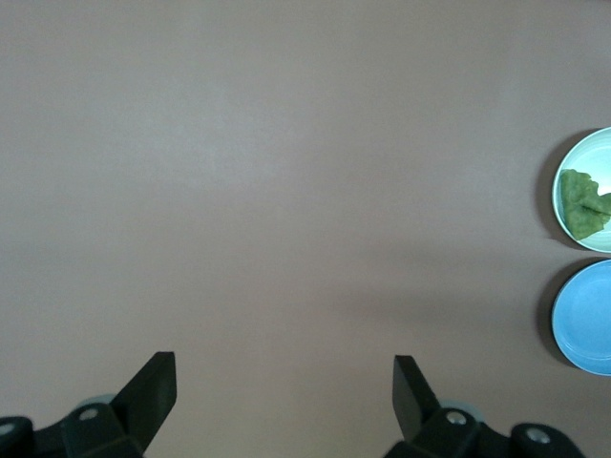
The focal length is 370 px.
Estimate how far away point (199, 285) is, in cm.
63.3
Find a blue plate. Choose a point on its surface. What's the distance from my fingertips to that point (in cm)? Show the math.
Where the fingertips would meet: pixel (285, 372), depth ≈ 16.4 cm
Blue plate: pixel (582, 307), depth ≈ 61.9 cm
Ahead = object depth - fingertip depth = 61.9 - 16.4 = 45.5 cm
Right of the fingertips ≈ 47.4 cm
Down from the fingertips ≈ 6.4 cm
Total distance = sqrt(ahead^2 + right^2 + down^2) = sqrt(45.5^2 + 47.4^2 + 6.4^2) = 66.0 cm
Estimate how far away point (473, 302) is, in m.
0.63
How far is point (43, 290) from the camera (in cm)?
64.0
